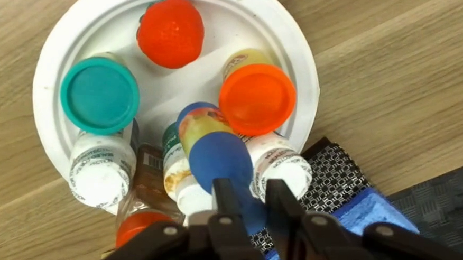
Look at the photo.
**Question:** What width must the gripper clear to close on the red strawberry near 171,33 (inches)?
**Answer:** 1.8 in

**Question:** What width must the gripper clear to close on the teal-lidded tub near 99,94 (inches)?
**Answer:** 2.0 in

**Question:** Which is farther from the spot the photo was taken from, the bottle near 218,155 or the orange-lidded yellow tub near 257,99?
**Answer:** the orange-lidded yellow tub

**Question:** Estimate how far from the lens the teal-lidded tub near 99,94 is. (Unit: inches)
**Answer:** 10.0 in

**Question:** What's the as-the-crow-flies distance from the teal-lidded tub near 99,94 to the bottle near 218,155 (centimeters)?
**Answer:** 10.1 cm

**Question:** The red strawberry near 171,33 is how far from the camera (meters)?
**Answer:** 0.247 m

